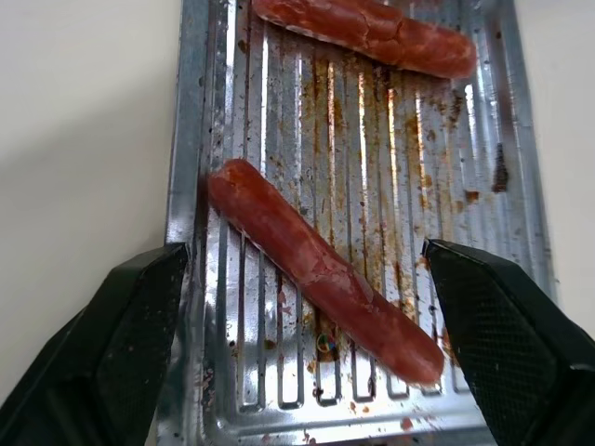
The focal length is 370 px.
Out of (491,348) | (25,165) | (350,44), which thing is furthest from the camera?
(350,44)

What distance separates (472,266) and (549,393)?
0.088 feet

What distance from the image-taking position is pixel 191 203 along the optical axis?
121 mm

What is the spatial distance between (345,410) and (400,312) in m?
0.037

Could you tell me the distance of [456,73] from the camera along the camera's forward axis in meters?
0.156

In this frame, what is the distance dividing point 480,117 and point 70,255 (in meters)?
0.169

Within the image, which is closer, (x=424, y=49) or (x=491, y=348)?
(x=491, y=348)

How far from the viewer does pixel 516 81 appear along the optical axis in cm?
16.7

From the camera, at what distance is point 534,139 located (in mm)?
162

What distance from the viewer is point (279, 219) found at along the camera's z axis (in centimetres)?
11.7

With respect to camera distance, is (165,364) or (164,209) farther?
(164,209)

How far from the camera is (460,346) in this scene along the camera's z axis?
8.2 centimetres

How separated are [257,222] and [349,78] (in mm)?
75

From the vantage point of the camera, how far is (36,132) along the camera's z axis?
4.59 inches

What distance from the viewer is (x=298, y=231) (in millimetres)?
118

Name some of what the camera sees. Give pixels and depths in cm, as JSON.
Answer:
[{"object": "sausage", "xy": [320, 270], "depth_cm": 11.7}]

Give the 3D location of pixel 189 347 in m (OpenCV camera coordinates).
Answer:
(-0.032, 0.039, 0.114)

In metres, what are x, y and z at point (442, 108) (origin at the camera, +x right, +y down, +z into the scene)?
(0.066, -0.050, 0.159)
